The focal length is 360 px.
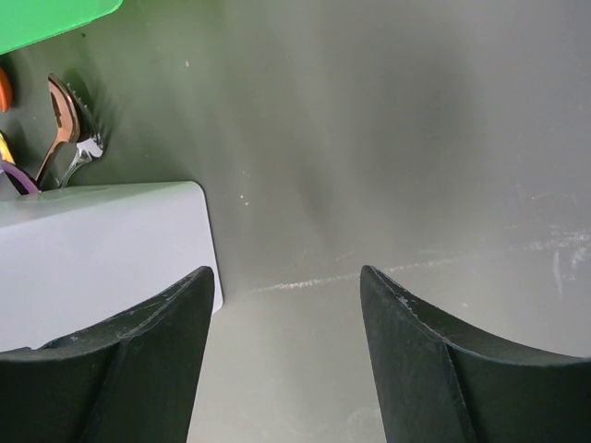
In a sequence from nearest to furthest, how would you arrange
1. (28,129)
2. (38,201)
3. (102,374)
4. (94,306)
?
(102,374) → (94,306) → (38,201) → (28,129)

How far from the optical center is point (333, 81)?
17.8 centimetres

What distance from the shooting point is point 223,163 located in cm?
22.0

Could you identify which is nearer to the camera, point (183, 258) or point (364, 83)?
point (364, 83)

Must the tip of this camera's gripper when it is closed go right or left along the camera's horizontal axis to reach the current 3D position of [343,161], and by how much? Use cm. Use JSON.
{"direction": "right", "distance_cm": 2.9}

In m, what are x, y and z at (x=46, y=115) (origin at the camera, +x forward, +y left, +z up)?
(0.278, 0.193, 0.085)

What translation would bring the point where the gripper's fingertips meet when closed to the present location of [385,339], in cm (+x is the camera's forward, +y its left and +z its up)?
(-3.9, -3.1, -1.5)

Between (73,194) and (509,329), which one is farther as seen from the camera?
(73,194)

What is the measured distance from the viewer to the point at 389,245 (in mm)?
190

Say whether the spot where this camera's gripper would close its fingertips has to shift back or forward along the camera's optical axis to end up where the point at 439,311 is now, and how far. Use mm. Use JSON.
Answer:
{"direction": "back", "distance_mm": 52}

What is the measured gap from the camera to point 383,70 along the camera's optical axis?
0.548 ft

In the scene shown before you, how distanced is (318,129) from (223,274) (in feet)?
0.388

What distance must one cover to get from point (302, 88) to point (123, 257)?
0.407ft

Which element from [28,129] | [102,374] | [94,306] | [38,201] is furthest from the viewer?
[28,129]

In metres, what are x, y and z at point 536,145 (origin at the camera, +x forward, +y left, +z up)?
(0.150, -0.101, 0.033)

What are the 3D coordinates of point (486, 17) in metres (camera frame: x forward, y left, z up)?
(0.145, -0.077, 0.084)

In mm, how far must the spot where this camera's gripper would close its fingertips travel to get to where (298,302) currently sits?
82

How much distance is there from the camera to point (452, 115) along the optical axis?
160 mm

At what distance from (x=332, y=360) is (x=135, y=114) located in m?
0.206

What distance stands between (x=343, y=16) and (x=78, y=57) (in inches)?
7.51

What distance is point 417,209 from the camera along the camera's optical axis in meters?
0.179

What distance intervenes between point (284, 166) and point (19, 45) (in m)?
0.124

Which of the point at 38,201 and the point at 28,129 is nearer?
the point at 38,201

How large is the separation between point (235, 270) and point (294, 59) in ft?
0.440

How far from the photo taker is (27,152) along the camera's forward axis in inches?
11.88

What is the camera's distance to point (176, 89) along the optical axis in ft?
0.720

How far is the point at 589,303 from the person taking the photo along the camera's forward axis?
0.158m
